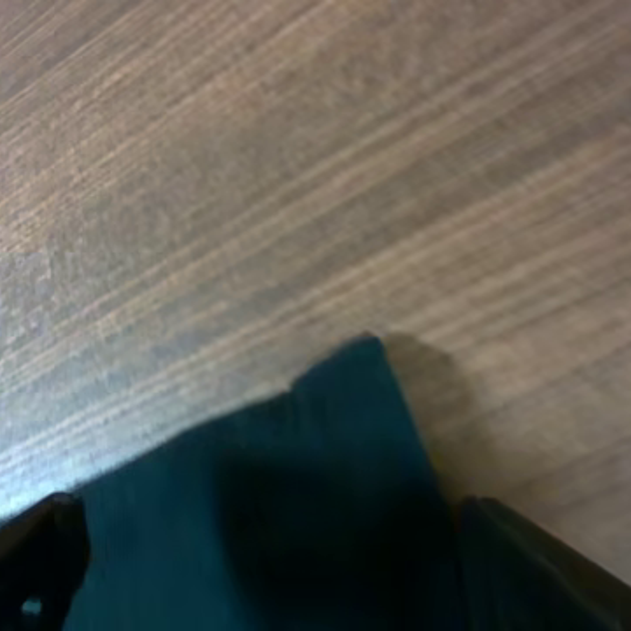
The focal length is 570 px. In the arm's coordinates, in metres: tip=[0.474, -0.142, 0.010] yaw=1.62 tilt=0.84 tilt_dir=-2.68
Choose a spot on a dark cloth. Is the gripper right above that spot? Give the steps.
Dark cloth: pixel (272, 526)
Spot straight below the gripper: (313, 519)
Offset right in the image ~ -0.010 m
Offset up in the image ~ -0.002 m
Image right, in the arm's axes = (cos(yaw), sin(yaw)) = (cos(1.62), sin(1.62)) = (-0.049, 0.999)
Image up, in the arm's axes = (-sin(yaw), cos(yaw)) = (-0.999, -0.049)
Move = offset right * image right + offset up * image up = -0.010 * (-0.049, 0.999) + (-0.002) * (-0.999, -0.049) = (0.002, -0.010) m
New position = tip + move = (0.474, -0.142) + (0.002, -0.010) = (0.476, -0.152) m
Distance to move = sqrt(0.002**2 + (-0.010)**2) = 0.010 m
Lined up (within 0.02 m)? 0.010 < 0.02, so yes
